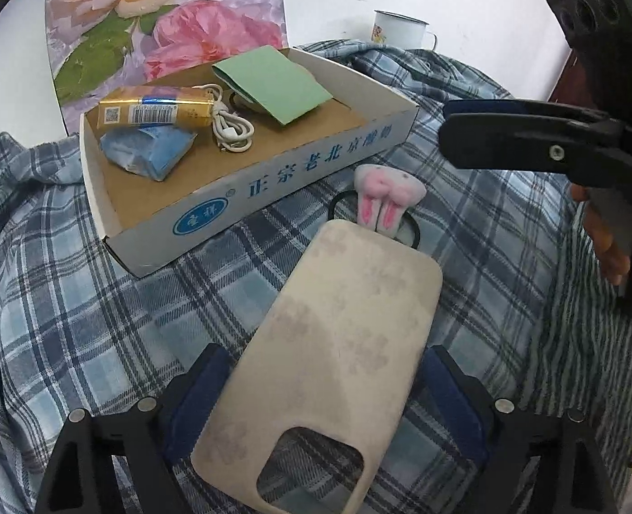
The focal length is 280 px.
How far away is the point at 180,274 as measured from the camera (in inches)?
5.34

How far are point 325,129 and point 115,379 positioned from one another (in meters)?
0.236

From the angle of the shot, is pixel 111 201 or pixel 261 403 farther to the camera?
pixel 111 201

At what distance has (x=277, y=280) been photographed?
0.466 feet

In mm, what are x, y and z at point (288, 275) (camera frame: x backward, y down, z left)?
(-144, 10, 14)

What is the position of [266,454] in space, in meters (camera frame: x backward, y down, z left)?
(-0.086, 0.075, 0.020)

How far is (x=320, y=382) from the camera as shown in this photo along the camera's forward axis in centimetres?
10.3

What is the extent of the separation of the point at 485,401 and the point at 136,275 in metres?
0.161

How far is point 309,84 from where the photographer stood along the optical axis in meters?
0.222

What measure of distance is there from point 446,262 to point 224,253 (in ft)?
0.419

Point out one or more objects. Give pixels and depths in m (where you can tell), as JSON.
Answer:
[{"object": "enamel mug", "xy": [401, 30]}, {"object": "beige soft phone case", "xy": [340, 351], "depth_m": 0.111}]

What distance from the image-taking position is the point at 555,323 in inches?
4.89

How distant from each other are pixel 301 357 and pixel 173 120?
0.551 feet

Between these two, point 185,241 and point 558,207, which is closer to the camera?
point 185,241

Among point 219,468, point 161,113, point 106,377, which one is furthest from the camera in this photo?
point 161,113

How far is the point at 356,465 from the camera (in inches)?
3.60

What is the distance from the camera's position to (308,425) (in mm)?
93

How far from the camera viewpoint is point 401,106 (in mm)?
208
